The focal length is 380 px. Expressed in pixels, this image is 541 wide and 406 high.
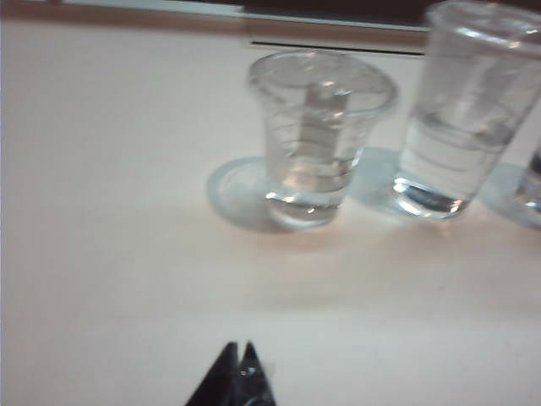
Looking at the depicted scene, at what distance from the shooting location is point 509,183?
0.37 m

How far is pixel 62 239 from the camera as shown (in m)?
0.26

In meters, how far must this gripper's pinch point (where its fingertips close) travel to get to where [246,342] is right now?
0.13

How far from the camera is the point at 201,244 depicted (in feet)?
0.87

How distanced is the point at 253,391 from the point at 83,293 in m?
0.18

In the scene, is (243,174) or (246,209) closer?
(246,209)

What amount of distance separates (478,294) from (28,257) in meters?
0.29

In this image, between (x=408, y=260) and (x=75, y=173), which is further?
(x=75, y=173)

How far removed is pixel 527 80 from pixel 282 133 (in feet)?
0.49

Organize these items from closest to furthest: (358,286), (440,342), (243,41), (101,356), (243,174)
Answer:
1. (101,356)
2. (440,342)
3. (358,286)
4. (243,174)
5. (243,41)

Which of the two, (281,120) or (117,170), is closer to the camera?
(281,120)

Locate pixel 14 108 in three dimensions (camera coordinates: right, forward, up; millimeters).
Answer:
(-256, 374, 93)

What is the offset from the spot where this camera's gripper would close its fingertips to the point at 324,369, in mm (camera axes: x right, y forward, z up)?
(34, 113, -51)

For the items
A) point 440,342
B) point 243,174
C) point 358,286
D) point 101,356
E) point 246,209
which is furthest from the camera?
point 243,174

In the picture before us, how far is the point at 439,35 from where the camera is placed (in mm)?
237

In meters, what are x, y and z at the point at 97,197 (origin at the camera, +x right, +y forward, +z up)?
(-0.136, 0.291, 0.005)

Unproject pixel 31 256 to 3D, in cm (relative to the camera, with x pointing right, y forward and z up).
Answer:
(-15.5, 24.3, -3.3)

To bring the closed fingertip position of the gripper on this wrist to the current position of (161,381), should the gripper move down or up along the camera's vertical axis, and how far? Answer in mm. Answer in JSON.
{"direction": "down", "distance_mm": 51}

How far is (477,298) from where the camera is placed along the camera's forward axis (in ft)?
0.84

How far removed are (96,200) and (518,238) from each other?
32.9 centimetres

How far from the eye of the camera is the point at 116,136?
35.6cm

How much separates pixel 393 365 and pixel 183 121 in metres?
0.29

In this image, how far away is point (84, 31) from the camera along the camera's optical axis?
1.794ft

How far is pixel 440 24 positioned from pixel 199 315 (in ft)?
0.74

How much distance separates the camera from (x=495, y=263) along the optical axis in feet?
0.93

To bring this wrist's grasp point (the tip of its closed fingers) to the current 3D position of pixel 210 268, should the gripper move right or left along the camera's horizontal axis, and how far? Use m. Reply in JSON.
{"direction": "left", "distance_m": 0.035}

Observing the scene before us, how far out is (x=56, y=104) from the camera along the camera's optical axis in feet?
1.27
